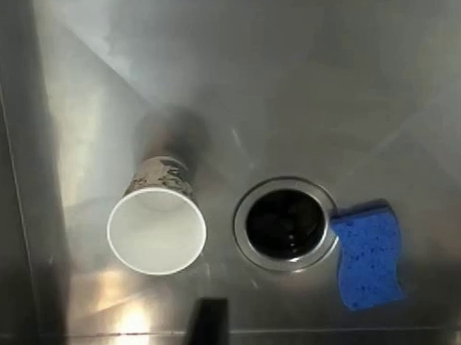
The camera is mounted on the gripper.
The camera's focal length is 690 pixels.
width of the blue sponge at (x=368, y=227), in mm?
approximately 65 mm

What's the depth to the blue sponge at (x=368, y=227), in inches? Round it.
approximately 29 in

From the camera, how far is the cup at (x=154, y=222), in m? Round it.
approximately 0.62 m

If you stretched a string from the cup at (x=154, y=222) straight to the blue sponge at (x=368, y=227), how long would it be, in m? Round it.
approximately 0.24 m

